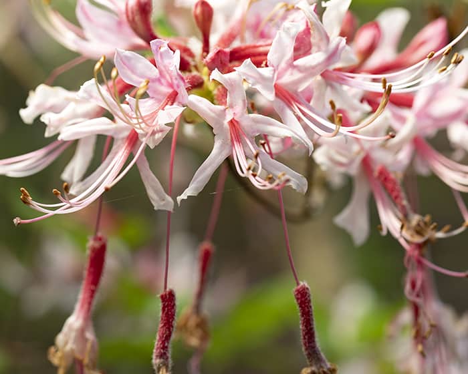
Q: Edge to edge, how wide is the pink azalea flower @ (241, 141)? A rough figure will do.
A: 3 cm.
